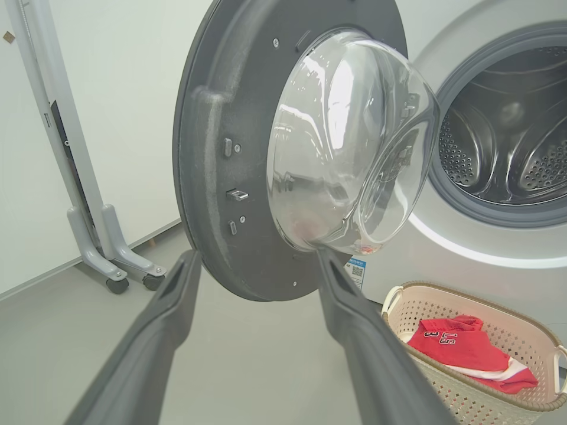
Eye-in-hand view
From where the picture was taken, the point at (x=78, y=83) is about twenty-seven inches away.
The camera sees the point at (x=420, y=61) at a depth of twenty-two inches.
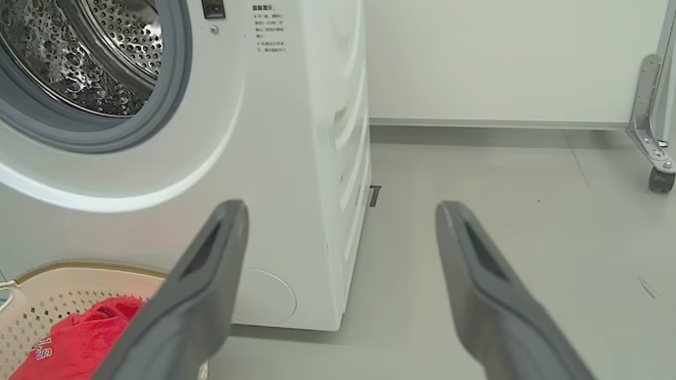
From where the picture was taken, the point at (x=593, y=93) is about forty-two inches away.
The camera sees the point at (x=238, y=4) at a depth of nineteen inches.
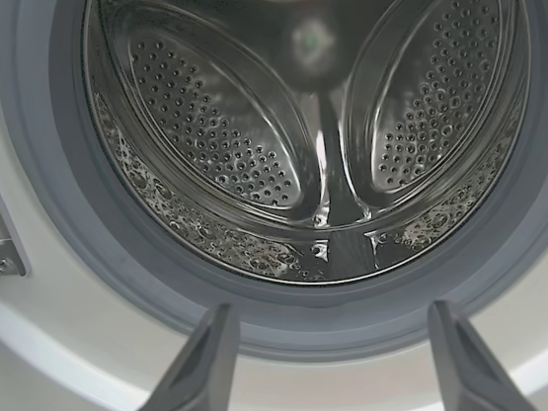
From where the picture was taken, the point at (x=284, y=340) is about thirteen inches away.
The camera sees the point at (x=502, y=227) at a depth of eleven inches.
